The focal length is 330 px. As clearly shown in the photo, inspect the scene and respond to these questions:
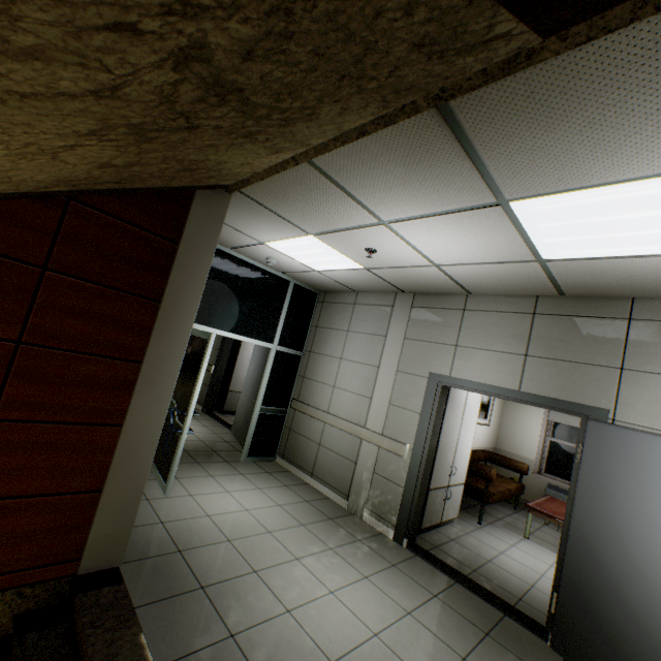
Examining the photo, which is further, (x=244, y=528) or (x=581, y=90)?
(x=244, y=528)

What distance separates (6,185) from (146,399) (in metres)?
1.61

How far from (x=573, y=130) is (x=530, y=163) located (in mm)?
274

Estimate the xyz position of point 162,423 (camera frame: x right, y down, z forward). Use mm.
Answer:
(-1395, 777, 2748)

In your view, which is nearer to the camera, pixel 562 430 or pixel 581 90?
pixel 581 90

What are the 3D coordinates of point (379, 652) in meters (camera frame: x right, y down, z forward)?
(0.36, 2.37, 2.44)

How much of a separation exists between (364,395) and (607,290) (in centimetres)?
320

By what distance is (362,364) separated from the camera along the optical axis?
208 inches

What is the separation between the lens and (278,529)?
377 cm

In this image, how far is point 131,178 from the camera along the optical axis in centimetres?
201

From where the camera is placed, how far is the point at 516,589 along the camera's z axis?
12.4ft

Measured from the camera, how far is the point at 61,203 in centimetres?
220

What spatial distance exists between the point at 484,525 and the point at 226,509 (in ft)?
14.1

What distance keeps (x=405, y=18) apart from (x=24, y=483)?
10.5 feet

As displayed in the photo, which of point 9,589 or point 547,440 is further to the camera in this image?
point 547,440

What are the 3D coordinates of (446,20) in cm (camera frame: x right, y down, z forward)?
(32, -86, 91)

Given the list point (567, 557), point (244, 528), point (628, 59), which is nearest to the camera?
point (628, 59)

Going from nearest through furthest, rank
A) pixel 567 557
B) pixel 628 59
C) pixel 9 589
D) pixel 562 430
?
pixel 628 59 < pixel 9 589 < pixel 567 557 < pixel 562 430

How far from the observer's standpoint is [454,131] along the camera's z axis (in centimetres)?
175

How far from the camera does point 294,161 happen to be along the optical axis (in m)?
2.20

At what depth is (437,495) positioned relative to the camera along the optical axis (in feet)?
15.5

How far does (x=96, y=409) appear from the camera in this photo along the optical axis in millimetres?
2445

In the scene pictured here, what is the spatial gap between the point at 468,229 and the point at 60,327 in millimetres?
3102
